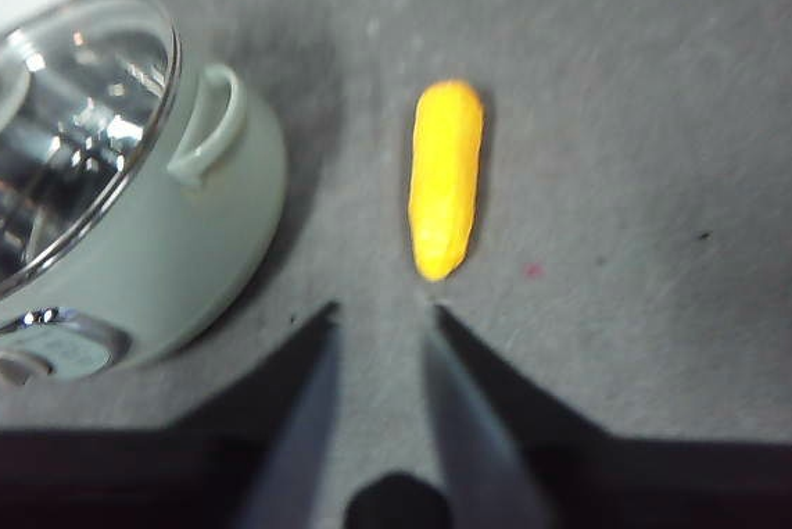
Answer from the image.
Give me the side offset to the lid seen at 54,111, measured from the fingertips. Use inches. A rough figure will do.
That's 10 inches to the left.

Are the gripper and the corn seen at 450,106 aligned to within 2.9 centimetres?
no

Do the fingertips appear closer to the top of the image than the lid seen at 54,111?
No.

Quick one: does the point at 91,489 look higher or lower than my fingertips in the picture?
The point at 91,489 is lower in the picture.

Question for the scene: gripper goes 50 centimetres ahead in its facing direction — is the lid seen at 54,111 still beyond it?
no

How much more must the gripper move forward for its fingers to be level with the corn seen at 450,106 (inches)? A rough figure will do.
Roughly 11 inches.

